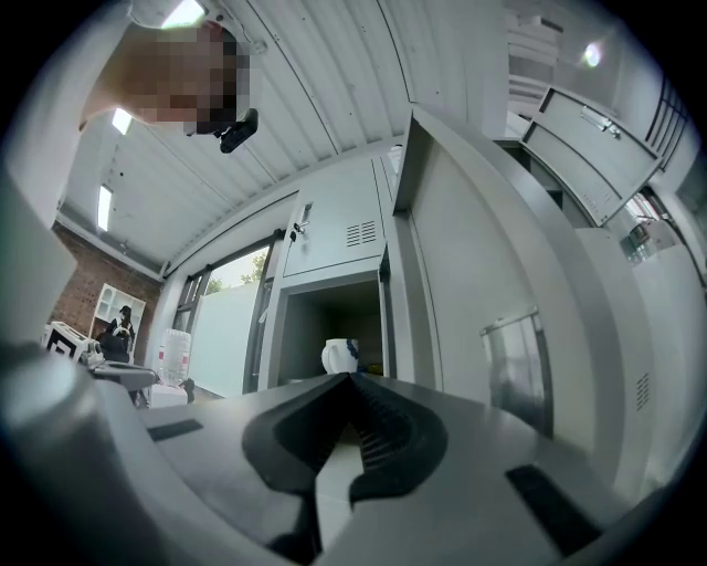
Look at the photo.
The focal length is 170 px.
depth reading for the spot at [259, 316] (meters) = 1.32
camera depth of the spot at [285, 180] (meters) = 1.46
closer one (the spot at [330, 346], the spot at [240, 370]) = spot at [330, 346]
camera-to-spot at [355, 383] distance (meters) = 0.10
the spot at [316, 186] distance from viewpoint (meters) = 0.54
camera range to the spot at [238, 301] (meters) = 1.63
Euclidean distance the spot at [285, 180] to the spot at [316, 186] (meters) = 1.29
